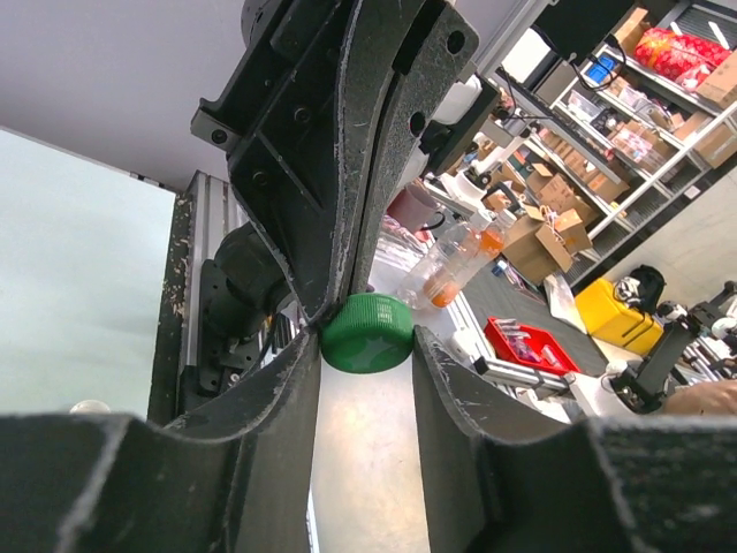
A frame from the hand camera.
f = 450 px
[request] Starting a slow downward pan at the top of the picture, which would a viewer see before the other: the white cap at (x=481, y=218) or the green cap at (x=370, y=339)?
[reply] the white cap
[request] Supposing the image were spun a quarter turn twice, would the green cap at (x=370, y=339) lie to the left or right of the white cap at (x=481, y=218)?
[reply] right
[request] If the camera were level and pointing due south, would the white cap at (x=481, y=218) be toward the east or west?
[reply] west
